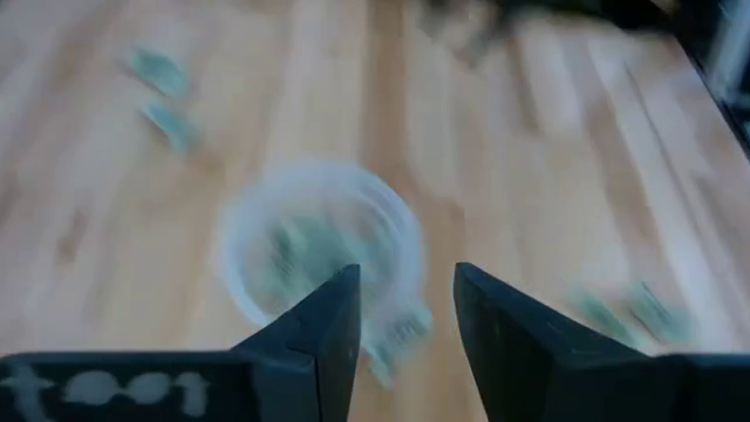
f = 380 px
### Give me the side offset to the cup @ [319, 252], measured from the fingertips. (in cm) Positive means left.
+4.7

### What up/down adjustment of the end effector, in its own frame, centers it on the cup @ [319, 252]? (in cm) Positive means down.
+4.6

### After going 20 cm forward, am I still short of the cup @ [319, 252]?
no

